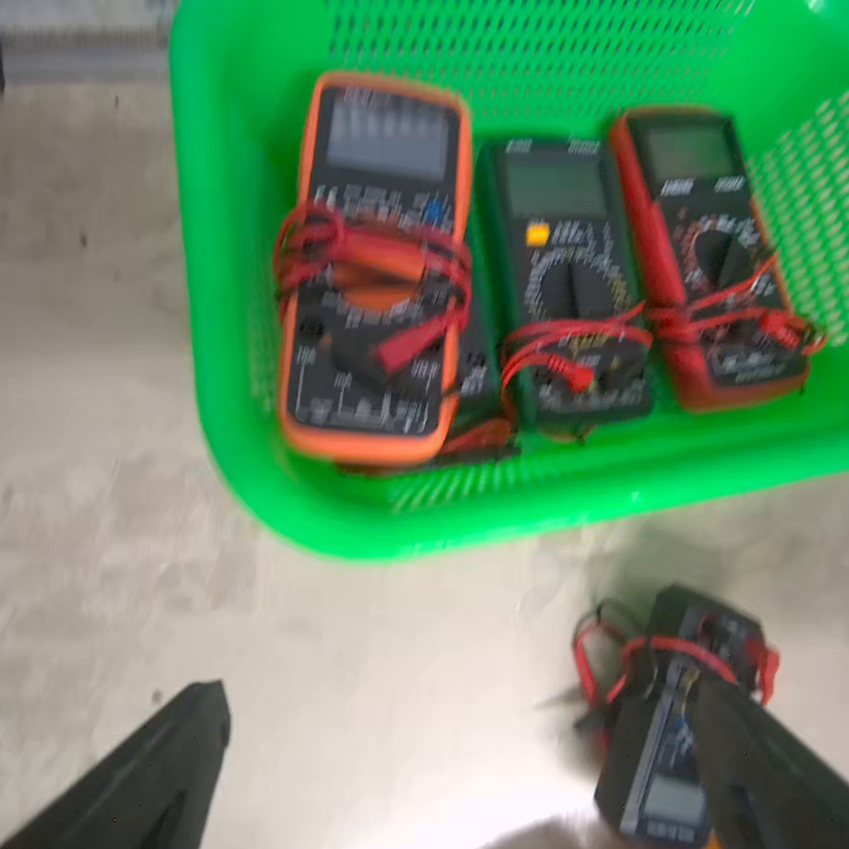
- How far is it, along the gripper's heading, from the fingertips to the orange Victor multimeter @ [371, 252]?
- 6.1 in.
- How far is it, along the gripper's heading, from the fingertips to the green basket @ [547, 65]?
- 10.8 in.
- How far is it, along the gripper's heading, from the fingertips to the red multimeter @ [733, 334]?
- 8.4 in.
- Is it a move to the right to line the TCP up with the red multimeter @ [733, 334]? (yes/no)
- Yes.
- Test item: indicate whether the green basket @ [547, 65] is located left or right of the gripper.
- Right.
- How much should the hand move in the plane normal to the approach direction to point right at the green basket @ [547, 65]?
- Right: 1.8 in and up: 5.3 in.
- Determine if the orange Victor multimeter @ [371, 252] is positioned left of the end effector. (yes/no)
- Yes.
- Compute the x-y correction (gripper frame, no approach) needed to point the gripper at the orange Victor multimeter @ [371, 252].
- Left: 1.6 in and up: 2.2 in.
